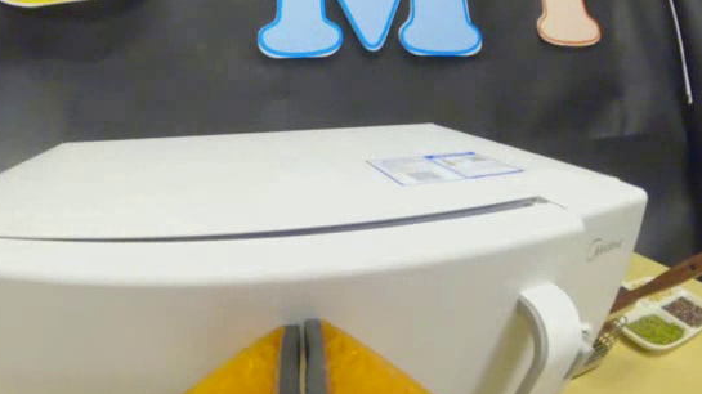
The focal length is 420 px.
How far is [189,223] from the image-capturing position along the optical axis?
0.564ft

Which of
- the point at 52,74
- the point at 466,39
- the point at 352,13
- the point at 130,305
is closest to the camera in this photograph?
the point at 130,305

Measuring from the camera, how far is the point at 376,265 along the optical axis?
5.93 inches

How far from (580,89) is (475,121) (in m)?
0.263

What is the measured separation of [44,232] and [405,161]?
23.0 centimetres

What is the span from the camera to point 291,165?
0.279 m

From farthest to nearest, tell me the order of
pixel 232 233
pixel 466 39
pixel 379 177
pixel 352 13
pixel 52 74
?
pixel 466 39
pixel 352 13
pixel 52 74
pixel 379 177
pixel 232 233

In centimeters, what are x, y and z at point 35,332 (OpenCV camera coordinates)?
(-12.2, 7.0, 12.3)

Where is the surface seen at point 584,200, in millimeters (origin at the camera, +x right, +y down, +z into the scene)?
(131, 7, 206)

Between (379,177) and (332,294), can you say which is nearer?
(332,294)

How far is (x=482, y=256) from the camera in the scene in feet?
0.536

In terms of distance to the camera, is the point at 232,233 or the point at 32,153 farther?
the point at 32,153

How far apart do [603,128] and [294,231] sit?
78.9 centimetres

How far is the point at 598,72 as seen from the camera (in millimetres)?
698

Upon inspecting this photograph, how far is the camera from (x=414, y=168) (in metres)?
0.274

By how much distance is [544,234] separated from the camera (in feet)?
0.568

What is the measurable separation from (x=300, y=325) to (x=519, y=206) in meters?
0.124

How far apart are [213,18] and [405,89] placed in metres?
0.302

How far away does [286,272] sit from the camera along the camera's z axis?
142mm

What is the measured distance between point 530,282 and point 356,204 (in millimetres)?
96

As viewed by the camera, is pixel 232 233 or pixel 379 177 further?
pixel 379 177

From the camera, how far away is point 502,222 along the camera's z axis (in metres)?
0.180

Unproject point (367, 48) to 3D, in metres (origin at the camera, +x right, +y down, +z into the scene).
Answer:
(0.029, -0.241, 0.558)
